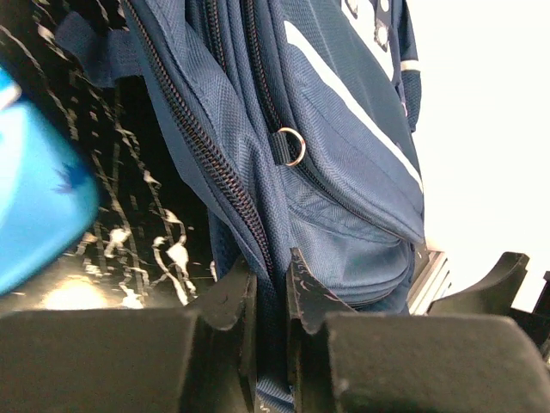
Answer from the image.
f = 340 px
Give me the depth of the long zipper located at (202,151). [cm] 10.8 cm
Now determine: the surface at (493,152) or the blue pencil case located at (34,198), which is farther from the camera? The surface at (493,152)
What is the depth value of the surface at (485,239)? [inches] 24.0 in
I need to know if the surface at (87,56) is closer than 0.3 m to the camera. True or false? True
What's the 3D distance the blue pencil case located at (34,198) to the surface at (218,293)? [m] 0.128 m
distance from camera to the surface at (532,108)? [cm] 48.0 cm
